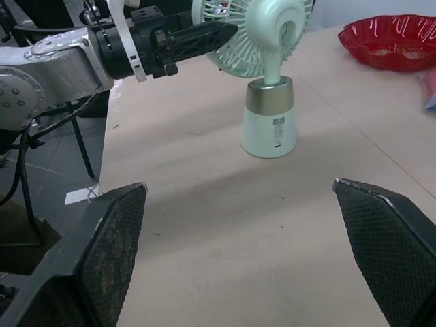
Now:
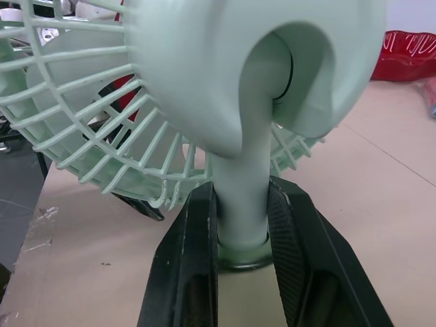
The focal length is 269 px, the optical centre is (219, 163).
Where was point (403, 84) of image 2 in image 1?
[408, 74]
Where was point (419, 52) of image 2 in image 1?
[431, 37]
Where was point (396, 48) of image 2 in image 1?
[408, 32]
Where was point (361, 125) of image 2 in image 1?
[361, 118]
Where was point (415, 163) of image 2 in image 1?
[399, 155]
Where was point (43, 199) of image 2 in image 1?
[104, 183]
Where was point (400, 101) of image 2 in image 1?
[401, 93]
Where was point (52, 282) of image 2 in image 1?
hidden
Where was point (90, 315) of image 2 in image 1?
[154, 265]
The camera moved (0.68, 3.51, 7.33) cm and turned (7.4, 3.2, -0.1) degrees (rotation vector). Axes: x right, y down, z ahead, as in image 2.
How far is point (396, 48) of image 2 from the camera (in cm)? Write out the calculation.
In image 1: (408, 32)
Lens distortion: small
Corrected for the turn = (408, 32) rotated by (-7.4, -3.2, 0.1) degrees = (378, 77)
Shift in y = 77 - 48 = 29 px
Pixels from centre = 77 - 163 = -86 px
Depth = (focal length * move down - pixels from centre * move ahead) / shift = (269 * 3.51 - (-86) * 7.33) / 29 = (944.19 - (-630.38)) / 29 = 1574.57 / 29 = 54.3 cm
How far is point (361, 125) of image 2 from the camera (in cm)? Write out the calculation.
In image 1: (361, 118)
Lens distortion: small
Corrected for the turn = (361, 118) rotated by (-7.4, -3.2, 0.1) degrees = (341, 154)
Shift in y = 154 - 125 = 29 px
Pixels from centre = 154 - 163 = -9 px
Depth = (focal length * move down - pixels from centre * move ahead) / shift = (269 * 3.51 - (-9) * 7.33) / 29 = (944.19 - (-65.97)) / 29 = 1010.16 / 29 = 34.8 cm
